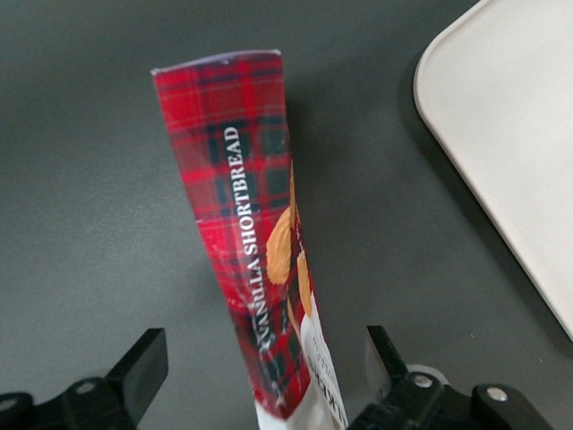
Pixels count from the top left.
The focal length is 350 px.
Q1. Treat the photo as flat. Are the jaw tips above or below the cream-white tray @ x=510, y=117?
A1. below

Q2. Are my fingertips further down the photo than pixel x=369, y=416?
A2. no

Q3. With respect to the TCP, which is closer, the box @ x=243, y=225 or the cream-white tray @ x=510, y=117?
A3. the box

